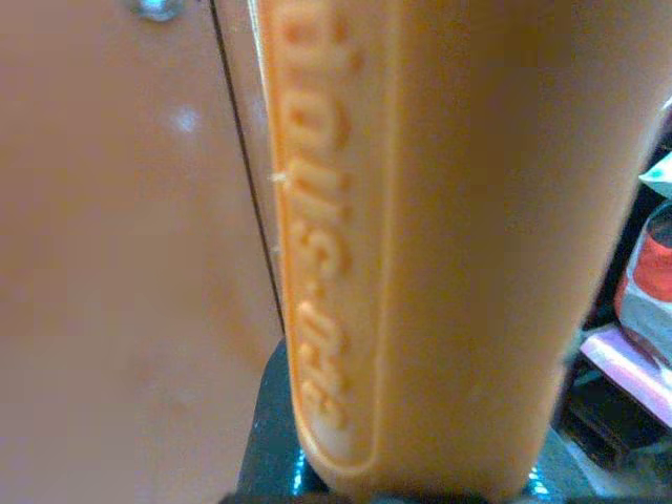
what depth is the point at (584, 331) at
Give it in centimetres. 69.1 cm
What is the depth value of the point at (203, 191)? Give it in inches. 20.3 in
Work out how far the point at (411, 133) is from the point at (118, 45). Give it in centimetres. 47.0 cm
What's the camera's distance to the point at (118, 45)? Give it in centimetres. 41.2 cm
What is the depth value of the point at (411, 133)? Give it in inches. 1.8 in
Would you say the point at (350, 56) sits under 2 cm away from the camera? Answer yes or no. No
